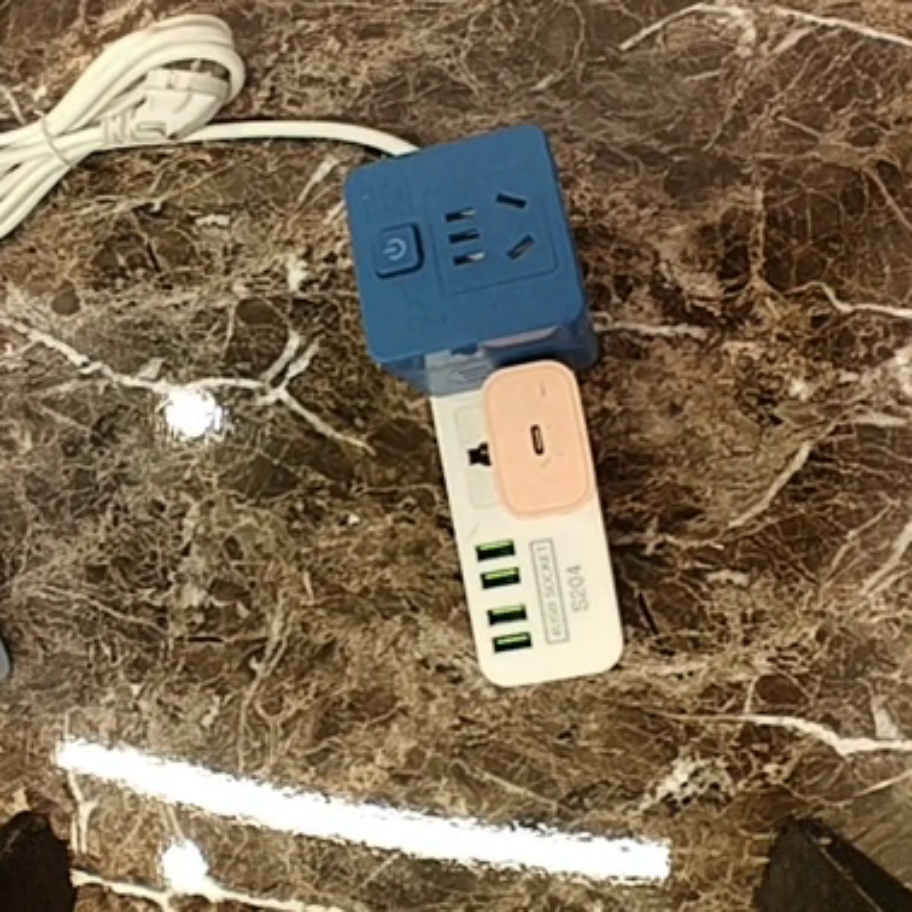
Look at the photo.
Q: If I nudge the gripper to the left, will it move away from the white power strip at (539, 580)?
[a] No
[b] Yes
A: [b] Yes
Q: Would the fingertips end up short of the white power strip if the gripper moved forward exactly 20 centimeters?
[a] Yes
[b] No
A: [b] No
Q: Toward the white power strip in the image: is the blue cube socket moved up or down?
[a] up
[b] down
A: [b] down
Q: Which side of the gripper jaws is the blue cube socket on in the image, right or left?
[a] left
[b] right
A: [b] right
